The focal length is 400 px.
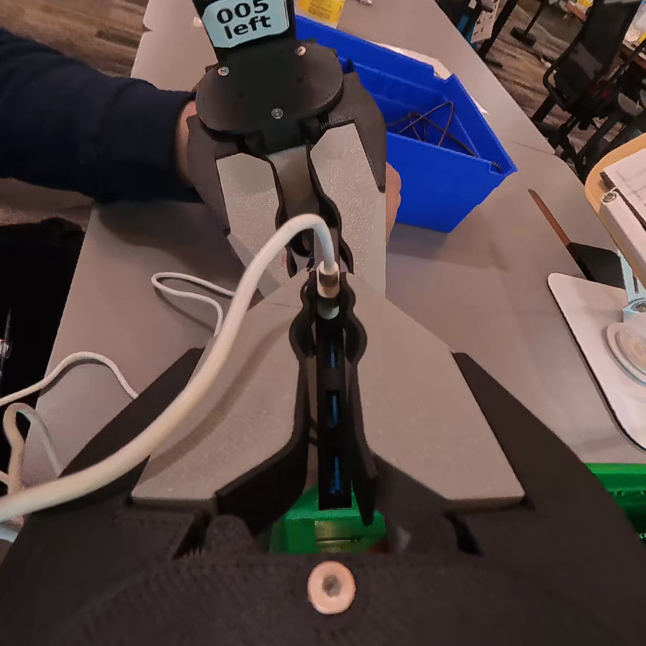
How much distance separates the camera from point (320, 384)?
0.396ft

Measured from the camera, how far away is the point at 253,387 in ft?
0.281

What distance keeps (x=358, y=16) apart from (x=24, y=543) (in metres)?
1.083

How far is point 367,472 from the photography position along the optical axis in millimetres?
72

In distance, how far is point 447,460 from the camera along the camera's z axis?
0.070m

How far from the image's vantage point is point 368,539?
22.8 cm

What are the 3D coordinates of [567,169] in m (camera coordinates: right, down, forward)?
(0.472, -0.296, 0.755)

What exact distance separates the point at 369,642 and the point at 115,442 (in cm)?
5.3

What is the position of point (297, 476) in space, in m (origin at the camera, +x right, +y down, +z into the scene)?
(-0.005, 0.029, 0.077)

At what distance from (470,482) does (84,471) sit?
0.206 ft

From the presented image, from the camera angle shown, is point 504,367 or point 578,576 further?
point 504,367

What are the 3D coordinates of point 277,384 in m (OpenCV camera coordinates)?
(-0.010, 0.013, 0.087)

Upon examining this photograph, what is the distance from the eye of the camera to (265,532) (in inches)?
8.31

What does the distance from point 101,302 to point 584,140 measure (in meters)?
4.168

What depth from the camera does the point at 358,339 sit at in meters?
0.103

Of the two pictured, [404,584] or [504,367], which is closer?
[404,584]

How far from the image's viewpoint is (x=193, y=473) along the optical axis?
2.69 inches

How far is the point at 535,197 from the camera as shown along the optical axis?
626 mm

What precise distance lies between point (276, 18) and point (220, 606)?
227 mm

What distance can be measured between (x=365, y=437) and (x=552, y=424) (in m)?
0.350
